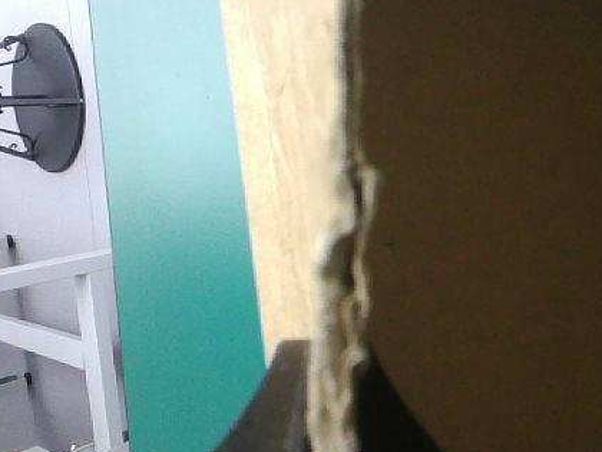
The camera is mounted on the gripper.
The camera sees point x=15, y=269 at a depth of 216 centimeters.
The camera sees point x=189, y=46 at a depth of 47 centimeters.
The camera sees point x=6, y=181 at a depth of 300 centimeters.
